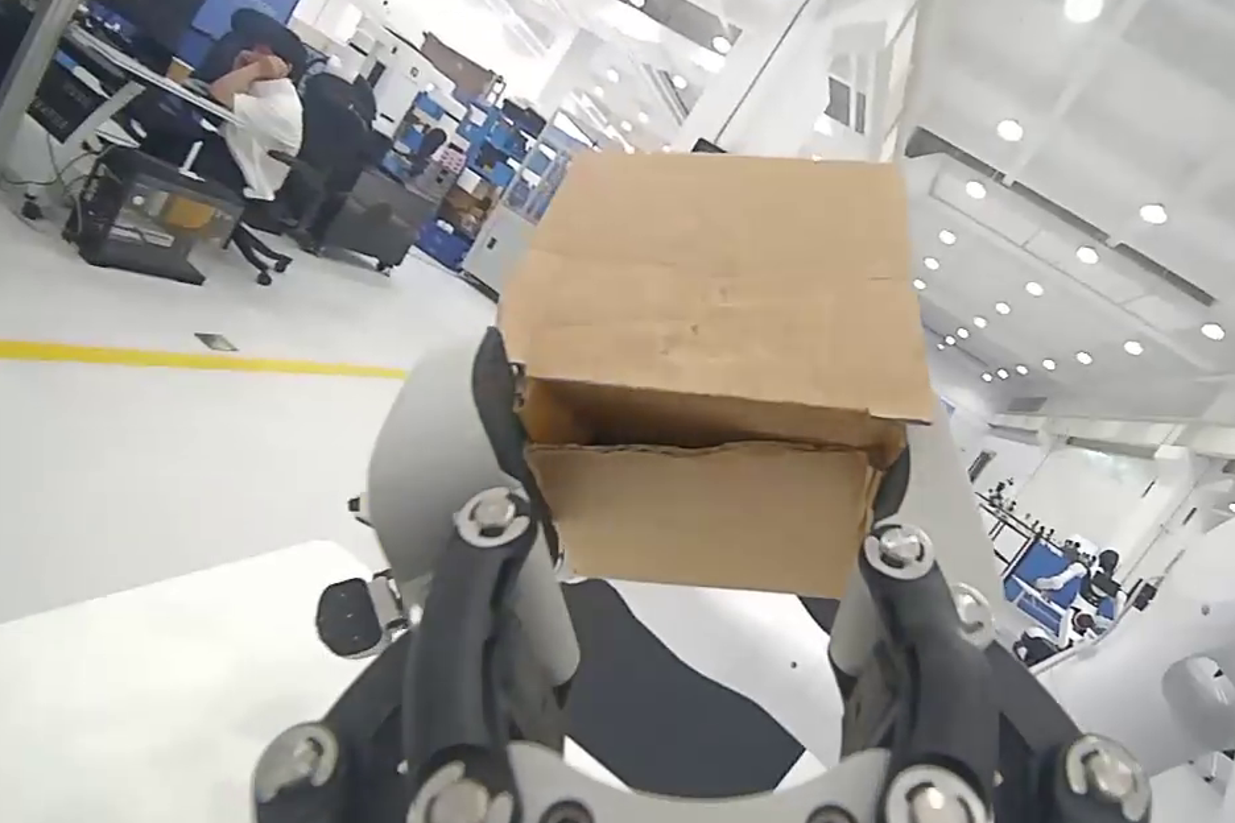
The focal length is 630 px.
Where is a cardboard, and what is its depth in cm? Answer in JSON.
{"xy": [715, 340], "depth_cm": 11.3}
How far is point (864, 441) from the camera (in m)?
0.107
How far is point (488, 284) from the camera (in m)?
6.463
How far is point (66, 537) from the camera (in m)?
1.300
